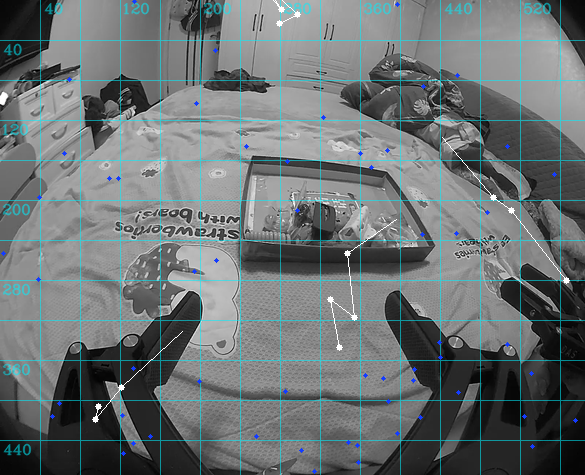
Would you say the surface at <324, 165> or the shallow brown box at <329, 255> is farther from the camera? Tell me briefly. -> I'd go with the surface at <324, 165>.
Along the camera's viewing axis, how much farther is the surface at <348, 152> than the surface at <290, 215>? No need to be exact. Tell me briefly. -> I'd say 24 cm.
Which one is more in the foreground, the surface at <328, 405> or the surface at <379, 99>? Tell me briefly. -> The surface at <328, 405> is nearer.
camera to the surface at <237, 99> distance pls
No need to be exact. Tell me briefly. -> It's roughly 97 cm from the lens.
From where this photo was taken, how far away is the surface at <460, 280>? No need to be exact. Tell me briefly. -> Approximately 31 cm.
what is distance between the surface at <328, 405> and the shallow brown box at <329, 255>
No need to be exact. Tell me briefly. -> The distance is about 19 cm.
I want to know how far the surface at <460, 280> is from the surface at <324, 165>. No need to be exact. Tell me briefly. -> Somewhere around 35 cm.
